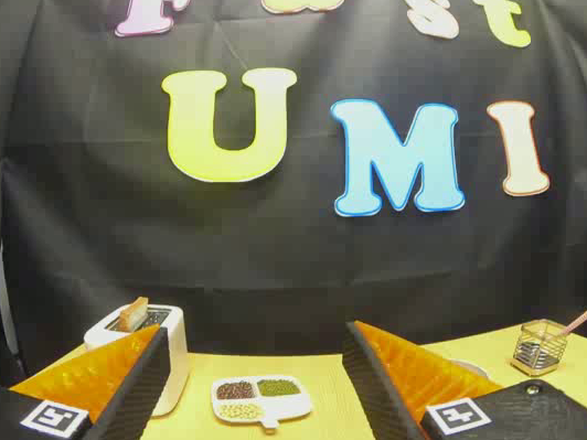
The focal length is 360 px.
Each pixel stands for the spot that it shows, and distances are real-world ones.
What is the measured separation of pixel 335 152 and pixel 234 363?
57.2cm

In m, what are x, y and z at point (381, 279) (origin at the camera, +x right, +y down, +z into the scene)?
(0.201, 0.158, 0.801)

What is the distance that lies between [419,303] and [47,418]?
2.773 ft

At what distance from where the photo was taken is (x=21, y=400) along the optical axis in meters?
0.069

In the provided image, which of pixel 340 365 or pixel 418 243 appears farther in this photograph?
pixel 418 243

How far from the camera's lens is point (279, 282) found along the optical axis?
2.551 ft

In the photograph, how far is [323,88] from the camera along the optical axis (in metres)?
0.819

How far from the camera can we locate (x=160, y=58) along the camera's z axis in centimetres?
78.7

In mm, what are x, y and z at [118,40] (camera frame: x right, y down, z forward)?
(-467, -553, 778)

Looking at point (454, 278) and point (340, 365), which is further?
point (454, 278)

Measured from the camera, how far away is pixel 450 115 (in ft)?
2.773

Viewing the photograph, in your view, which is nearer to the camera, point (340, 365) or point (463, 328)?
point (340, 365)

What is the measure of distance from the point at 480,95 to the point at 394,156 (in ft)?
1.208

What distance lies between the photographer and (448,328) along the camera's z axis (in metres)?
0.815

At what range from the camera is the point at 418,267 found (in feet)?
2.664

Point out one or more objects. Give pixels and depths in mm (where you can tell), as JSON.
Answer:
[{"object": "white divided dish", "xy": [262, 400], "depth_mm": 533}, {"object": "white toaster", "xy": [178, 363]}, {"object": "square black-and-white marker", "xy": [54, 418], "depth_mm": 67}, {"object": "small wire holder", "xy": [539, 346]}]

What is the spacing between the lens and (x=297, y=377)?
0.632m

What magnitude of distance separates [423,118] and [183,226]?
650 mm
